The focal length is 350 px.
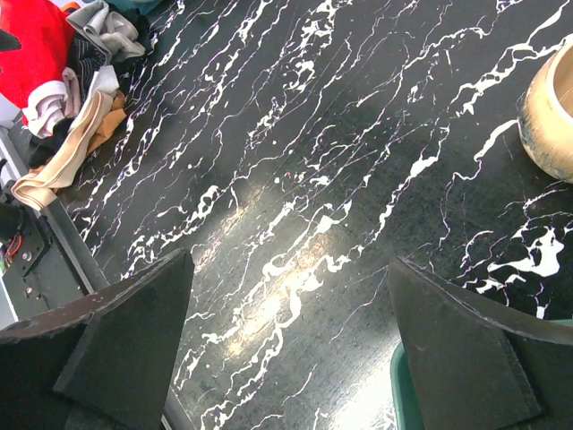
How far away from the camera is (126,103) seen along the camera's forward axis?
558mm

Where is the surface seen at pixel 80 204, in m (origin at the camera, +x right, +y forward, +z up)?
(-0.329, 0.546, 0.022)

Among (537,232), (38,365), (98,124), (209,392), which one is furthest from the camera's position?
(98,124)

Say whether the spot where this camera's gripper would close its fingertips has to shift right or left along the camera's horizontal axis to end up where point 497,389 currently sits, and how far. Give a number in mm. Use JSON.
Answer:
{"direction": "right", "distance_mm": 44}

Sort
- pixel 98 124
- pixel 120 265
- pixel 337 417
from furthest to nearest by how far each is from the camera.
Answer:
pixel 98 124, pixel 120 265, pixel 337 417

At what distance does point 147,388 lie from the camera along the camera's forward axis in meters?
0.107

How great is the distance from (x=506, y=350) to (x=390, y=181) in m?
0.290

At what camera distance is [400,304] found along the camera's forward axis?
0.132m

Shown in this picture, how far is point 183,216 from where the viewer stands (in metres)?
0.448

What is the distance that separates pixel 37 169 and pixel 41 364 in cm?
63.6

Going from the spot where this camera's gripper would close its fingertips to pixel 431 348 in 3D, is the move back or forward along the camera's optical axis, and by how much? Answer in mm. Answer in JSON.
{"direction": "back", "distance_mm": 46}

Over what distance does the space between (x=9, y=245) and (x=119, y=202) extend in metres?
0.246

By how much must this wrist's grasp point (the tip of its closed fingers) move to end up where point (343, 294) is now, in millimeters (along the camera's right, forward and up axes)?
(53, 188, -53)

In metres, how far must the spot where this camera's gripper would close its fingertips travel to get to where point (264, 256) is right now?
0.237

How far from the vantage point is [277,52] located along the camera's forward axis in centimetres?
44.8

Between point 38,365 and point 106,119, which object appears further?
point 106,119

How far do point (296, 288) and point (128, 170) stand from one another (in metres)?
0.325

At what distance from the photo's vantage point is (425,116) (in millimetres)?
345

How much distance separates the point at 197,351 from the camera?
39.0 centimetres

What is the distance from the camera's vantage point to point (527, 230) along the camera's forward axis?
285 mm

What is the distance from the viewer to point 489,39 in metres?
0.337

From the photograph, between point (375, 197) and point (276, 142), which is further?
point (276, 142)

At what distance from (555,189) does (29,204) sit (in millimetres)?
700

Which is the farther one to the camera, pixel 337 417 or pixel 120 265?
pixel 120 265

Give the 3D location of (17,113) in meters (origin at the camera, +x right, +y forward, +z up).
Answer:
(-0.579, 0.737, 0.224)

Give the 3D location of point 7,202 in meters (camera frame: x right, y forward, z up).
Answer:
(-0.497, 0.609, 0.030)

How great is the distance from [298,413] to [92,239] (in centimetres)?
38.3
